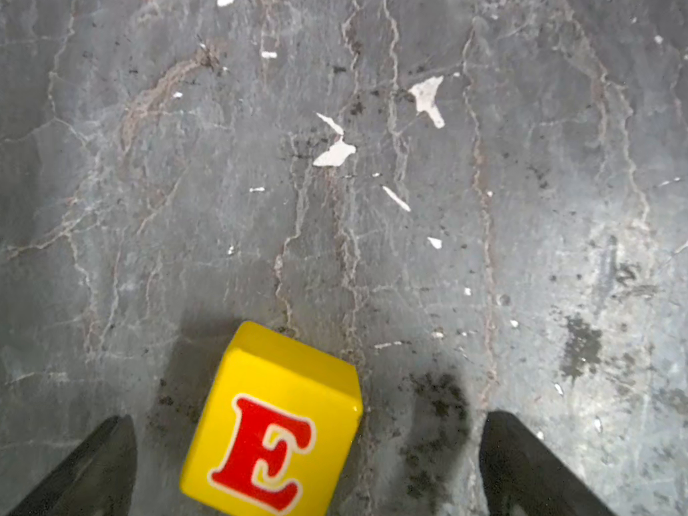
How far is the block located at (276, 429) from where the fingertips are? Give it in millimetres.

16 mm

